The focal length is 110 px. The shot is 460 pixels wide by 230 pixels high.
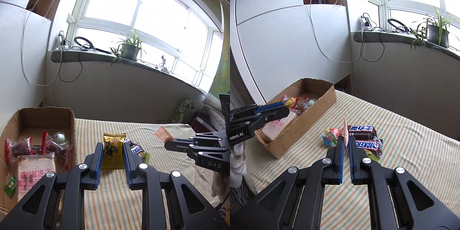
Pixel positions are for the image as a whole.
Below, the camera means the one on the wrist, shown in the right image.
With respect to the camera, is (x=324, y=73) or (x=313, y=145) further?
(x=324, y=73)

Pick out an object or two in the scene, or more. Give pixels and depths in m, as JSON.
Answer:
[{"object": "thin pink sachet", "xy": [345, 131], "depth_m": 0.129}]

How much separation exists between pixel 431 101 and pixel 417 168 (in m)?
0.523

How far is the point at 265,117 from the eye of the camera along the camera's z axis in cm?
11.6

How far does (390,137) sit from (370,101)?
628 millimetres

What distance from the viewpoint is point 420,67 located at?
0.441 m

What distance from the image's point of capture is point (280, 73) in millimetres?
385

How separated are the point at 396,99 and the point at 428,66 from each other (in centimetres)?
31.9

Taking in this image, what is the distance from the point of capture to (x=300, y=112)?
0.285 metres

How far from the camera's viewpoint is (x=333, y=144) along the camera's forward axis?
24.1 cm

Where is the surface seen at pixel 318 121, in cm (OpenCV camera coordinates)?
(-7.6, 1.8, 30.5)

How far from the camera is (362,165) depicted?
0.078m

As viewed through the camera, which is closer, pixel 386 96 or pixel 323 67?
pixel 323 67

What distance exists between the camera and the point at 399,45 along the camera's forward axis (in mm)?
447

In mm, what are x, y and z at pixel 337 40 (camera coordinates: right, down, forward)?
(-45, -449, 541)

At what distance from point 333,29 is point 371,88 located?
47.6 cm

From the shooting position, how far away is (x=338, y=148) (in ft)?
0.317

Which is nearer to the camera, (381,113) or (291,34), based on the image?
(381,113)
